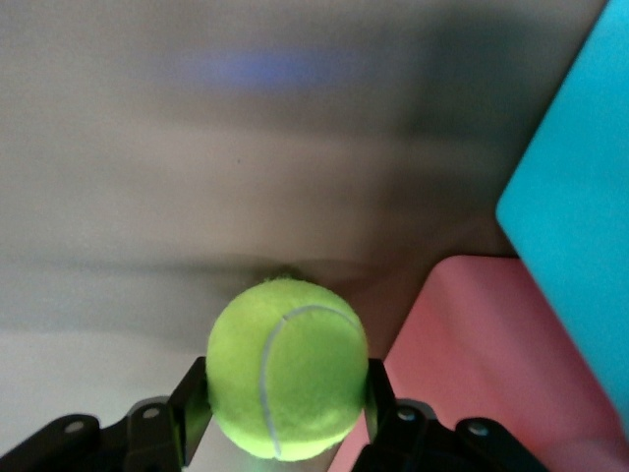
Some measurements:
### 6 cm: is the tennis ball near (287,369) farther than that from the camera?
yes

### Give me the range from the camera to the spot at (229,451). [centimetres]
It's roughly 27.0 cm from the lens.

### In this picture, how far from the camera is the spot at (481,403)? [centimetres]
I'd say 13.0 cm.

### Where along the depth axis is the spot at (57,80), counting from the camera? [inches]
Depth: 4.1 in.

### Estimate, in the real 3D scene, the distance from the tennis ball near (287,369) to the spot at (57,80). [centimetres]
About 10.9 cm, straight-line.

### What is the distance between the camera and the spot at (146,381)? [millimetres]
The camera is 199 mm from the spot at (146,381).

